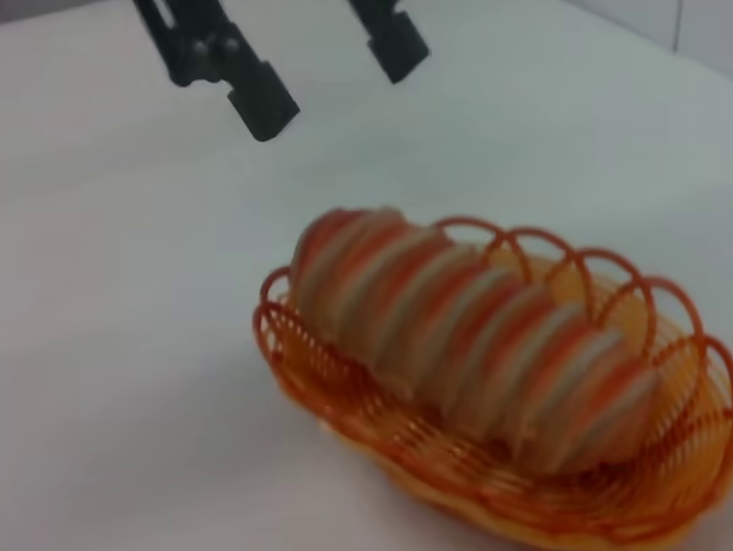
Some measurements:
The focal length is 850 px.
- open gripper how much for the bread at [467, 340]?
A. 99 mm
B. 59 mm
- B
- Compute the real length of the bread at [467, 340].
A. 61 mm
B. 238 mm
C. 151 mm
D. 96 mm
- C
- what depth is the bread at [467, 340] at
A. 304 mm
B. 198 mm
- A
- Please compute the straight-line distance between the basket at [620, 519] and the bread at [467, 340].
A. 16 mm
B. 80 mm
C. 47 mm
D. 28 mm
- B
